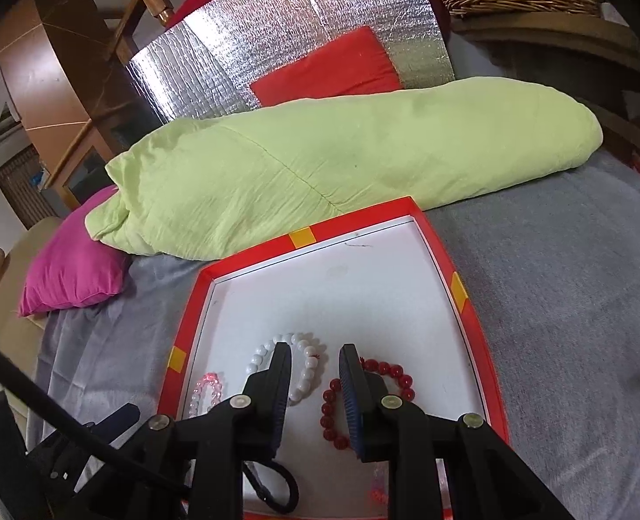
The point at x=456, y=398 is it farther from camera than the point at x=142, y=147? No.
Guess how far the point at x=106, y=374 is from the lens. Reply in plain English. The photo places the point at x=106, y=374 at a depth of 309 mm.
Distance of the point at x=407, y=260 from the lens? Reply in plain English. The camera depth at the point at x=407, y=260 is 239 mm.
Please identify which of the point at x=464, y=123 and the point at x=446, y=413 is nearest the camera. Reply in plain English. Of the point at x=464, y=123 and the point at x=446, y=413, the one in front from the camera's view is the point at x=446, y=413.
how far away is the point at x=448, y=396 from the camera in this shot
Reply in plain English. The z-distance from the camera to the point at x=448, y=396 is 142 mm.
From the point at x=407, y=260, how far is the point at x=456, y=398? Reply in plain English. The vector from the point at x=407, y=260 to the point at x=456, y=398 has a length of 132 mm.
